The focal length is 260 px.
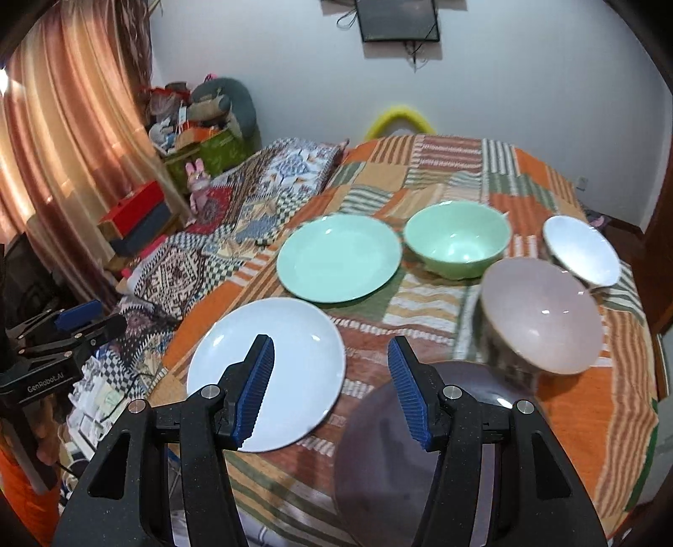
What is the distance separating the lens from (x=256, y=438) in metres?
0.210

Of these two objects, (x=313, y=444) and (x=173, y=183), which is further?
(x=173, y=183)

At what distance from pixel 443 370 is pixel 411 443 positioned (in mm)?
76

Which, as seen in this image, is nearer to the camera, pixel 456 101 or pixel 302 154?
pixel 302 154

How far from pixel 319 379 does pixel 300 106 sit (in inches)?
62.18

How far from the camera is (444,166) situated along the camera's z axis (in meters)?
0.594

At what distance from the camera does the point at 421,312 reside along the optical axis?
0.276 meters

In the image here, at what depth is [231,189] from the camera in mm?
826

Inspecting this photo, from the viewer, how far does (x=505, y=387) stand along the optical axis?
19.0cm

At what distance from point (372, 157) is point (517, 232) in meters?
0.493

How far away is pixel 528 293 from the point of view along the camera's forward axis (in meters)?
0.236

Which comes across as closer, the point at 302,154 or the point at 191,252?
the point at 191,252

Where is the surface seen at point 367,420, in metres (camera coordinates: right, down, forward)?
(0.032, 0.117, 0.194)

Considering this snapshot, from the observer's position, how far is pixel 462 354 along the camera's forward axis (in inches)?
8.87

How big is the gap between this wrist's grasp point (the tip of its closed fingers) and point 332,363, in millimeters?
137

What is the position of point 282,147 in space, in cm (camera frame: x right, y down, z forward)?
(-17.0, -47.2, 83.7)

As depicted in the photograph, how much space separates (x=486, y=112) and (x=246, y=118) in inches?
54.81

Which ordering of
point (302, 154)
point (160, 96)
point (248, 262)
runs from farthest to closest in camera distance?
point (160, 96), point (302, 154), point (248, 262)

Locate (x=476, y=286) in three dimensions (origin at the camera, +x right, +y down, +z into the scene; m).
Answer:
(0.175, 0.008, 0.276)

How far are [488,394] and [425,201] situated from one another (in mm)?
382

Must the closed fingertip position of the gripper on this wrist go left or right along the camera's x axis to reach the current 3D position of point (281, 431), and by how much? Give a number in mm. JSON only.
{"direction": "left", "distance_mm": 47}

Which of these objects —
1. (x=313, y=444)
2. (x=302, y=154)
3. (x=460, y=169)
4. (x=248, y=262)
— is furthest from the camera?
(x=302, y=154)

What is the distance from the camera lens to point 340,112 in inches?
51.01

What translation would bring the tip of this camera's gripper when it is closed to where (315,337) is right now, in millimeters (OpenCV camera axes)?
(-17, 28, 159)

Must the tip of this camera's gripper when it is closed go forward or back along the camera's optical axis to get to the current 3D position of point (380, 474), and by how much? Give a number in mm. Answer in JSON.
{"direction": "forward", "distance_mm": 30}

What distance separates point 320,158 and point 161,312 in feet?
2.087

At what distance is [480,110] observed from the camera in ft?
3.332
